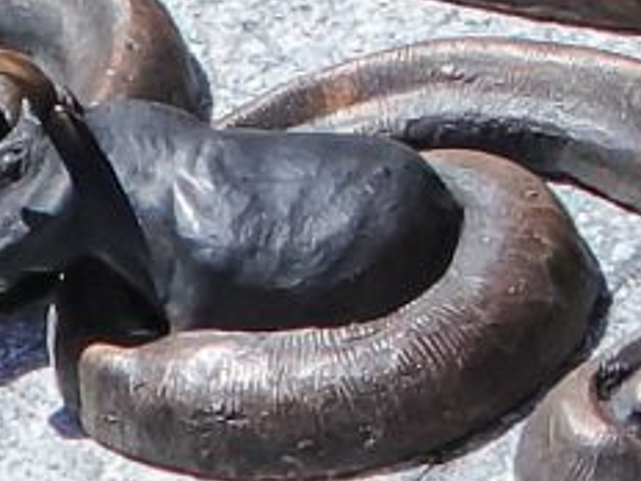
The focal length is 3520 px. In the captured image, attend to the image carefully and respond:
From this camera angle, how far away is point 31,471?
8.68 feet

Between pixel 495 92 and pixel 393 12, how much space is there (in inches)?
10.4

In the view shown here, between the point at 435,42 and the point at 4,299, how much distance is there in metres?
0.41

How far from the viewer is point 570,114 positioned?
2.83 metres

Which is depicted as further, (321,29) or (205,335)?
(321,29)

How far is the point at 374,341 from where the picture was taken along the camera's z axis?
2574 mm

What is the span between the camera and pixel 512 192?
269cm

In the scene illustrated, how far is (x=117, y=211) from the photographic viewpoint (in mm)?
2638

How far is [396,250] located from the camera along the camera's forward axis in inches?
103

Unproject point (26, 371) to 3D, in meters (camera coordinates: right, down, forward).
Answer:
(-0.23, 0.10, 2.75)

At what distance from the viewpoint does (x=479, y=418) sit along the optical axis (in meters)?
2.60

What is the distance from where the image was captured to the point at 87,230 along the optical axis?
263 cm

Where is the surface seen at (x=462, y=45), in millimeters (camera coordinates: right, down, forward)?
(116, -159, 2876)

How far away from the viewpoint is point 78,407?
267cm

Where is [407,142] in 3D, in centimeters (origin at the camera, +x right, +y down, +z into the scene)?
(7, -8, 283)

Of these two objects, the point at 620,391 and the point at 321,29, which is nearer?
the point at 620,391

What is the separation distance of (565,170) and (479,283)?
0.86 feet

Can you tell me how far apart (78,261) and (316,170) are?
20cm

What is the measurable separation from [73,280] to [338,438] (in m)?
0.28

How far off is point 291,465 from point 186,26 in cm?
65
